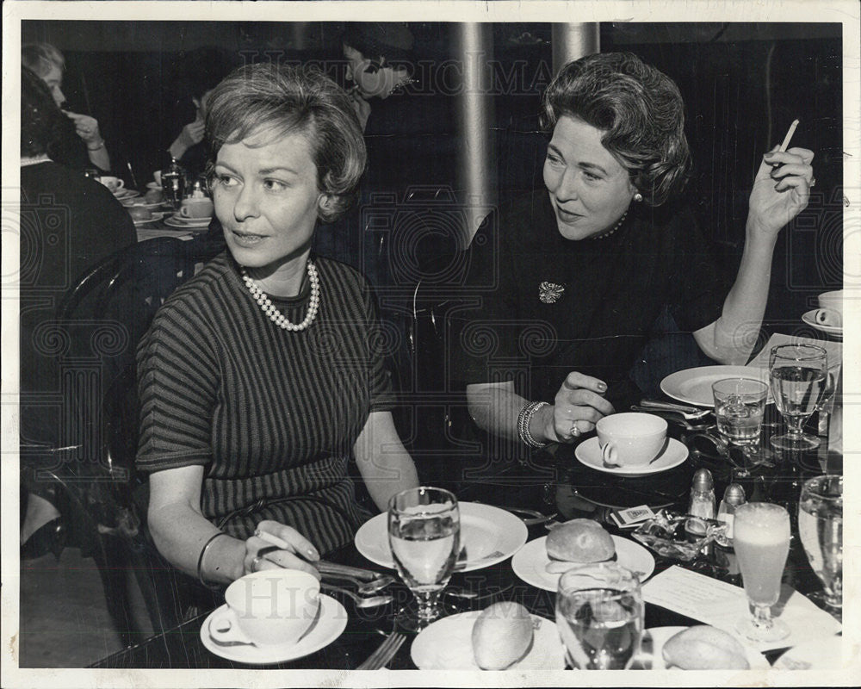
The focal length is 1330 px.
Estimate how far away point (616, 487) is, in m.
1.578
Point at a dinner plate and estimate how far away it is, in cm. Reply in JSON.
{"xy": [475, 536], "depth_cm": 149.3}
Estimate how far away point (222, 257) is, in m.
1.678
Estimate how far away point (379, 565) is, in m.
1.434
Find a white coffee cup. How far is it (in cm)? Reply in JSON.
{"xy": [268, 608], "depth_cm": 133.1}
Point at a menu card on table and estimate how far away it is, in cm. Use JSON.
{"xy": [735, 606], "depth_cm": 136.3}
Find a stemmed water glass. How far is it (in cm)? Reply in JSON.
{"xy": [423, 548], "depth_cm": 135.2}
